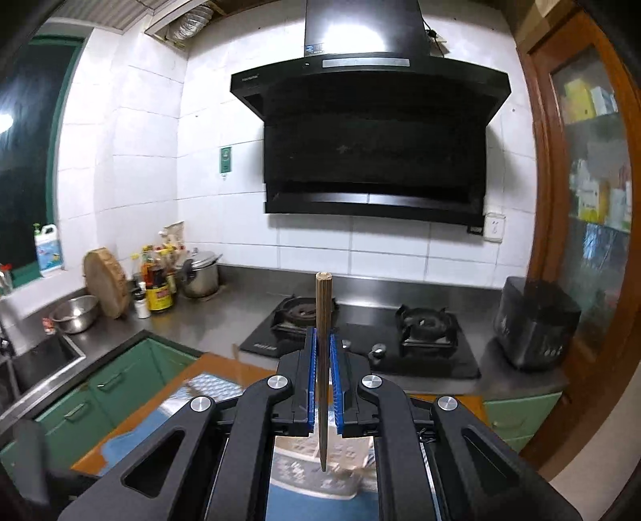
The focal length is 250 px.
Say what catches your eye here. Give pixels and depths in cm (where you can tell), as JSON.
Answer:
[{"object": "range hood", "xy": [373, 132], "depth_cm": 78.2}, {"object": "sink", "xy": [36, 361]}, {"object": "pot", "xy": [200, 273], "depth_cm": 103.4}, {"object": "gas hob", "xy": [425, 325], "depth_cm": 77.5}, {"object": "chopstick", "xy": [323, 305], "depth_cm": 10.8}]

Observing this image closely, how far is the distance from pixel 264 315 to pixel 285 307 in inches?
4.55

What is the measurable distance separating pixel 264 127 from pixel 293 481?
1.106 metres

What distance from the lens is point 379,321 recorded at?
905 mm

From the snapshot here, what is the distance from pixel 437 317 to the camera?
0.808 metres

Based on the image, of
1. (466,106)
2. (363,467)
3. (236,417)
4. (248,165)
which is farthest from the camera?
(248,165)

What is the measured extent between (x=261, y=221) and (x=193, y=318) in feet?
1.711

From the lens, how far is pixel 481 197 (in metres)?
0.755

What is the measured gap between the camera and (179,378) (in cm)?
53.9

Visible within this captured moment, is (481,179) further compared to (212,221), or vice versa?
(212,221)

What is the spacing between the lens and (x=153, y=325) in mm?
808

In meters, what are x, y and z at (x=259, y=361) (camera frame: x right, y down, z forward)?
(-0.176, 0.258, 0.673)

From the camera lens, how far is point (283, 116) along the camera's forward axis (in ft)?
2.696

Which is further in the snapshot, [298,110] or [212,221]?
[212,221]

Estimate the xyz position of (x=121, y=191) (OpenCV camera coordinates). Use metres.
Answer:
(-0.917, -0.377, 0.822)

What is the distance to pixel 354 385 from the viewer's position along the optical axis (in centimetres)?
8.0

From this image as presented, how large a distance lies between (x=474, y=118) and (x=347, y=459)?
1.015 m

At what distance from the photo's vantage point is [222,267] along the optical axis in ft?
3.945
